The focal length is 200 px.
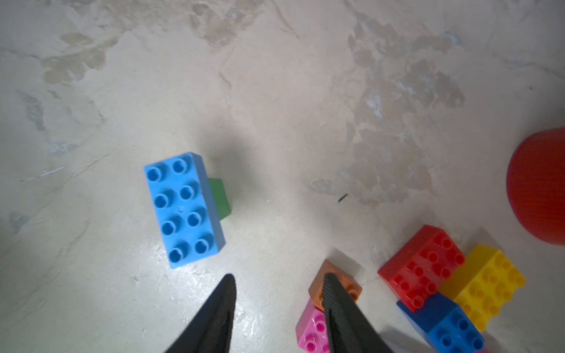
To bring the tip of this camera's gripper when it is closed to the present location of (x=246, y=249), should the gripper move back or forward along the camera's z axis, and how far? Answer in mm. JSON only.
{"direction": "forward", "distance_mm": 90}

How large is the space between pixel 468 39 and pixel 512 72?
0.180 feet

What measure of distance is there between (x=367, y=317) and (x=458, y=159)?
0.550 ft

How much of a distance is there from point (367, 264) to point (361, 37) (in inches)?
8.19

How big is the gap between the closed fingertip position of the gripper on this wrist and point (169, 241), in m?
0.077

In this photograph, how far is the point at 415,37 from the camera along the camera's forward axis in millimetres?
201

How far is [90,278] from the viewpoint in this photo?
0.178 metres

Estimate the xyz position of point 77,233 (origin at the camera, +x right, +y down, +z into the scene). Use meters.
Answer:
(-0.183, 0.050, 0.180)

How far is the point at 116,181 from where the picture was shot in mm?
183

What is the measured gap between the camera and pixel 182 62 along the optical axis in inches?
7.51

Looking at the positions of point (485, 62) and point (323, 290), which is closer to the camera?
point (323, 290)

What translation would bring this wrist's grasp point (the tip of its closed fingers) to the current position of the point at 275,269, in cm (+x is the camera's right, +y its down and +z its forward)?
(-0.4, 3.2, 9.0)

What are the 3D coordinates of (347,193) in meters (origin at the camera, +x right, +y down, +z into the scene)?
(0.065, 0.017, 0.190)

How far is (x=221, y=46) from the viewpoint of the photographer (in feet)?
0.633

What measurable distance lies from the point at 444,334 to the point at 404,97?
7.41 inches

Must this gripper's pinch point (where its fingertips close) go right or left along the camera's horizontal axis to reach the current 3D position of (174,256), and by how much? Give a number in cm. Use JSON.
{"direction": "left", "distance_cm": 6.6}

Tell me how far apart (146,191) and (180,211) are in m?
0.082

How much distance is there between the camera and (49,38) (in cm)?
18.8

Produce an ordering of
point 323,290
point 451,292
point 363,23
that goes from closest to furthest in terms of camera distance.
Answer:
1. point 323,290
2. point 451,292
3. point 363,23

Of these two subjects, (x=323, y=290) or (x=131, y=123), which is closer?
(x=323, y=290)

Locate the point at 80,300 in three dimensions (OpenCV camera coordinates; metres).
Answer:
(-0.178, 0.105, 0.177)

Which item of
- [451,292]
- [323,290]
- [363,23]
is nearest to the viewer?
[323,290]

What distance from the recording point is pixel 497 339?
0.188 meters

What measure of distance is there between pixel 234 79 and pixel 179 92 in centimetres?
5.4

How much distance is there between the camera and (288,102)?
193 mm

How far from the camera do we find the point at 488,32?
0.674 ft
